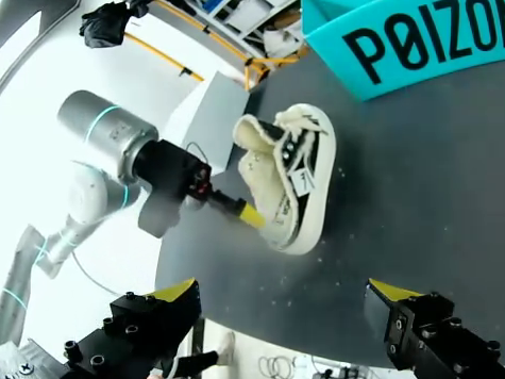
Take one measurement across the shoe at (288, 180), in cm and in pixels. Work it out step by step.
True size ≈ 12.5 cm
Edges: (248, 186), (331, 174)
Size in the image = √((331 − 248)² + (186 − 174)²) = 84 px
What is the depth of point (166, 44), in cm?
155.9
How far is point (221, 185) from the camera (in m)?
0.57
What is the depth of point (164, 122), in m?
1.58
